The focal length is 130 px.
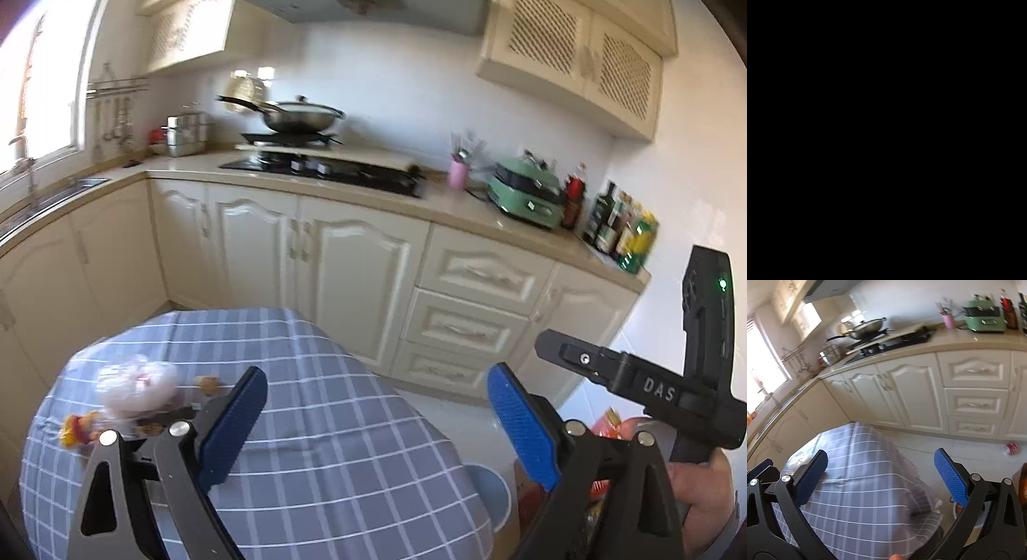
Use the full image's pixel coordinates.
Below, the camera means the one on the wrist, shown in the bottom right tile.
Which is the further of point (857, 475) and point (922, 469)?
point (922, 469)

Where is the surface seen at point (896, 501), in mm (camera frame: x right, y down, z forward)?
(20, 159, 224)

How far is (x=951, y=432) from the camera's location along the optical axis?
37.78 inches

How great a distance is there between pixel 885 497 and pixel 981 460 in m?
0.915

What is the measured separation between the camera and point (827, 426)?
4.684 ft

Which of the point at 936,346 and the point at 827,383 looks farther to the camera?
the point at 827,383

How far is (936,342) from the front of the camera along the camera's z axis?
0.574 m

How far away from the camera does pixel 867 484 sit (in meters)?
0.278

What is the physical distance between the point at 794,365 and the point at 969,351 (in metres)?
2.017

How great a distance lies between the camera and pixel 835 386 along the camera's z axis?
1260mm

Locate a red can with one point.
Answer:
(1011, 448)

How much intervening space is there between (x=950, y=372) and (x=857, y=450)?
1.938 ft

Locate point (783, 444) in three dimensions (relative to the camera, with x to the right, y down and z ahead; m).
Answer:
(-1.023, 0.259, 1.013)

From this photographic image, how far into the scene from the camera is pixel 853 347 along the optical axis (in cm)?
98.2

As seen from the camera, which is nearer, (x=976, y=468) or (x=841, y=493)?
(x=841, y=493)

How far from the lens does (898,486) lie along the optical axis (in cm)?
25.1

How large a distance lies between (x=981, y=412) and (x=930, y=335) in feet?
1.929

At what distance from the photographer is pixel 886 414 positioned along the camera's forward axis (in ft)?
3.945
